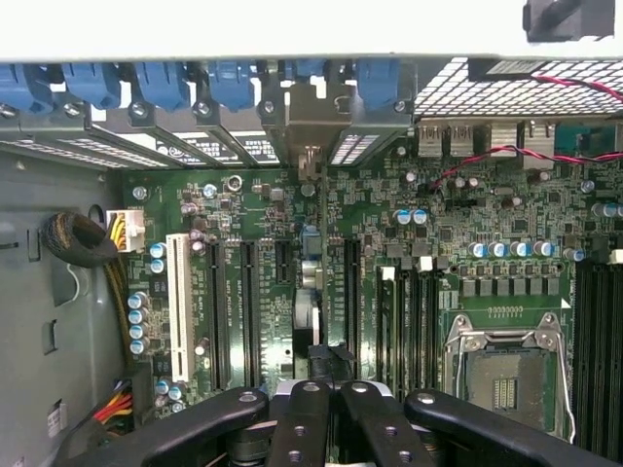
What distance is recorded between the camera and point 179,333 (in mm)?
222

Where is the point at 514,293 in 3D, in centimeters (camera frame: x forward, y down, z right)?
(23.2, 3.4, 12.4)

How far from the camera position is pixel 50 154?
157 millimetres

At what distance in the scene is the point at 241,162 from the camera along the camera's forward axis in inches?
8.60

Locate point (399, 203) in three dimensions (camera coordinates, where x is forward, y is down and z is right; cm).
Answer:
(23.0, -2.1, 5.3)

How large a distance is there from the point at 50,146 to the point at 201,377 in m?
0.15

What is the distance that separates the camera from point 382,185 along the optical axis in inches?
9.03

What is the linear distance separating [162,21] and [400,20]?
0.05m

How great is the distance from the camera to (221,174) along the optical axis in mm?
227

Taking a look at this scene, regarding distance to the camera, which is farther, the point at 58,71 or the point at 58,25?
the point at 58,71

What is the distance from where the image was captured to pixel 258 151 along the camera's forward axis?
0.19 m

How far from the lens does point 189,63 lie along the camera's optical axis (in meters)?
0.11

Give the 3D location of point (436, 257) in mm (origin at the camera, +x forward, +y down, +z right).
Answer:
(219, 11, 72)

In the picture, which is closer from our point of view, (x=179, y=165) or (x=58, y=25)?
(x=58, y=25)

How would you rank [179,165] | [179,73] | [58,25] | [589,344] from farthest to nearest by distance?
[589,344] > [179,165] > [179,73] > [58,25]

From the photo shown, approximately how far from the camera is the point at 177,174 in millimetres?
227

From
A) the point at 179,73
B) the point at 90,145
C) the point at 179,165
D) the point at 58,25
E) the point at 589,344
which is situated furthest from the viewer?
the point at 589,344

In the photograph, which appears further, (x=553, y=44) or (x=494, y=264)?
(x=494, y=264)

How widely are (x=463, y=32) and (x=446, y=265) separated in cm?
16.6

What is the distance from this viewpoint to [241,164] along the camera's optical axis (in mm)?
225

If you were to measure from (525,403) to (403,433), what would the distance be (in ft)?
0.67

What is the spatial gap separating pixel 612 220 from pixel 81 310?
310mm

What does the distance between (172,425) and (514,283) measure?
21.5 cm
